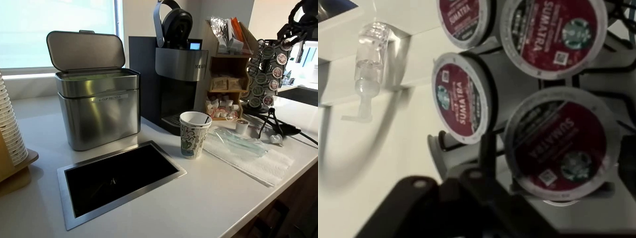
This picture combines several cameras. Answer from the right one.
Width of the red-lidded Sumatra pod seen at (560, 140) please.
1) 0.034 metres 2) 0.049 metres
2)
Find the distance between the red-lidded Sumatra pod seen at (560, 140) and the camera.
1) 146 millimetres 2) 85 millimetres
1)
